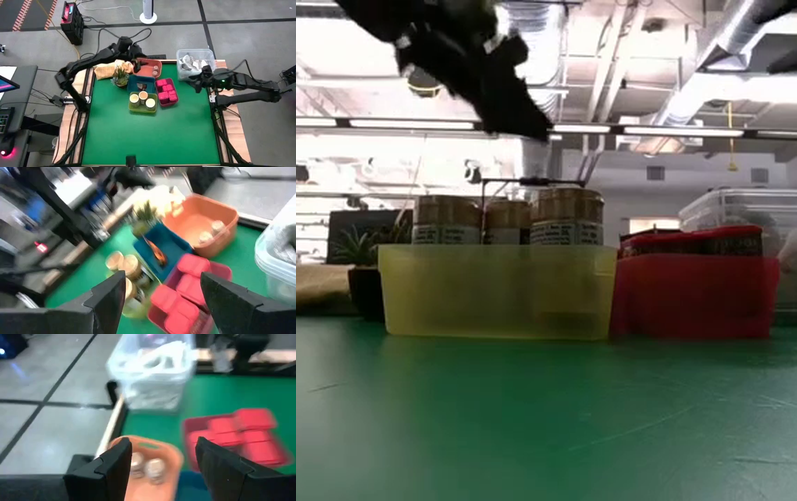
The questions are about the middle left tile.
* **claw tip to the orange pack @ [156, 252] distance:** 34.8 cm
